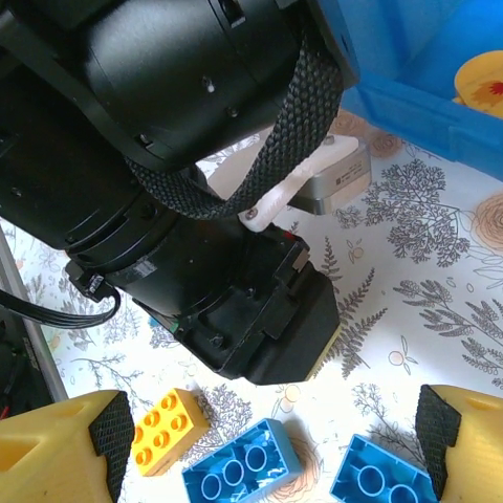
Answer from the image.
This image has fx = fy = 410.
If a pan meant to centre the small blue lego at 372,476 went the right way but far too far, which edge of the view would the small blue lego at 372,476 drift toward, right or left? left
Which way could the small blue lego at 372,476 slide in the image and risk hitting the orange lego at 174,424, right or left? left
